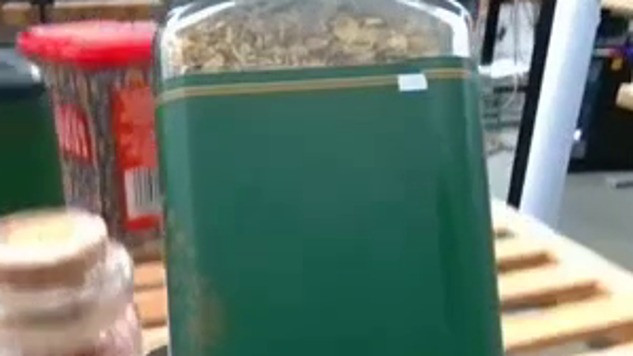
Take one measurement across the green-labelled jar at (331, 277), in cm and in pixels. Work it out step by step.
Actual span ~ 4.1 cm
Opposite edges: (168, 290), (493, 265)
Span in pixels = sqrt((493 - 168)**2 + (290 - 265)**2) = 326 px
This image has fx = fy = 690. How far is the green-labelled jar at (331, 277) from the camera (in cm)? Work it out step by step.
Distance = focal length * actual span / span in pixels = 690 * 4.1 / 326 = 8.7 cm
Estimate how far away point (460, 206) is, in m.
0.085
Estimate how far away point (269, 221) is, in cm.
8.3
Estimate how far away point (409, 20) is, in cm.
8.6
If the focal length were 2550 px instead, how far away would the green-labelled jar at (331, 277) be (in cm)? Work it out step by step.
Distance = focal length * actual span / span in pixels = 2550 * 4.1 / 326 = 32.1 cm
